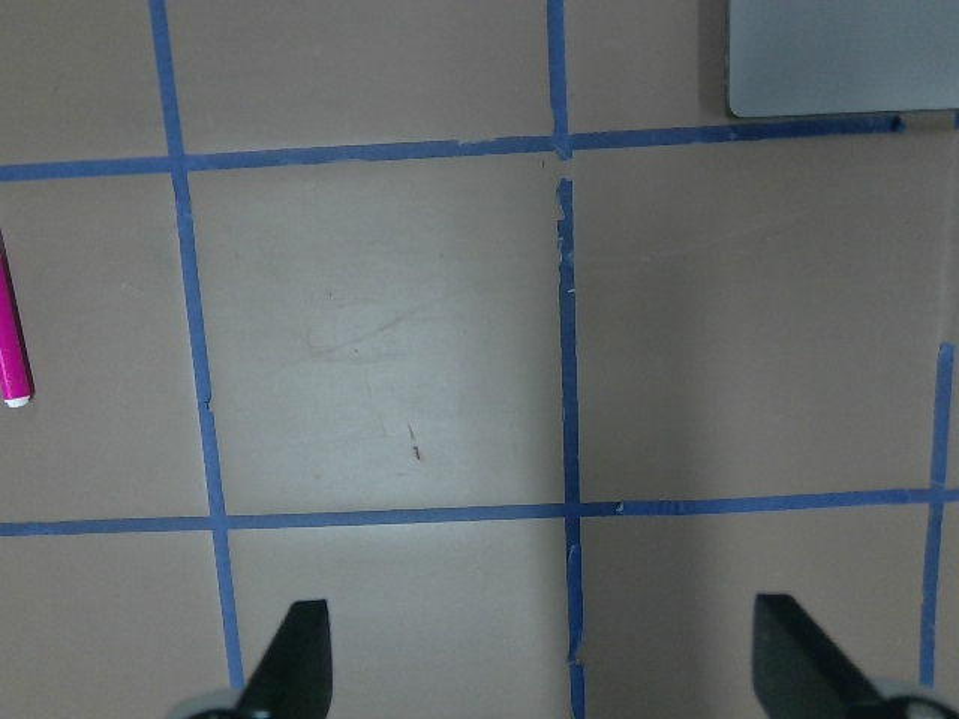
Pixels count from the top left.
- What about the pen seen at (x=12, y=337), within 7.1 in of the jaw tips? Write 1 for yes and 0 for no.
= 0
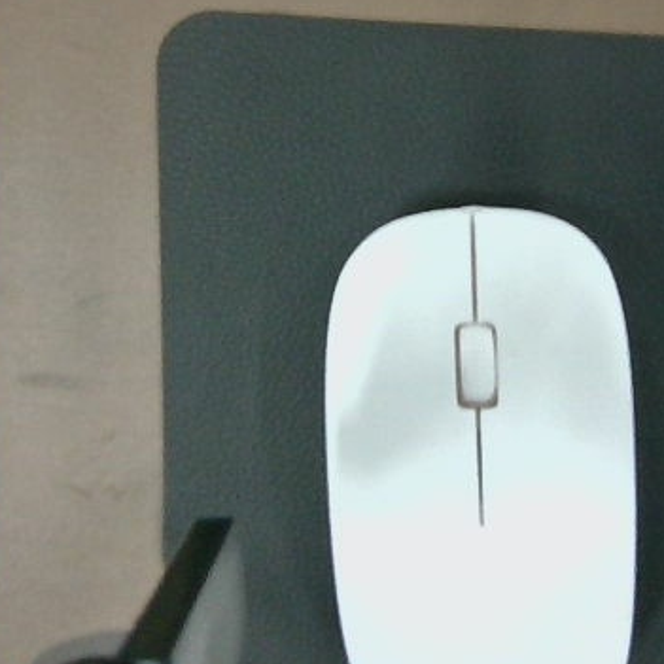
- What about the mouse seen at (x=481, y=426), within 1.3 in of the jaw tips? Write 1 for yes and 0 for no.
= 1
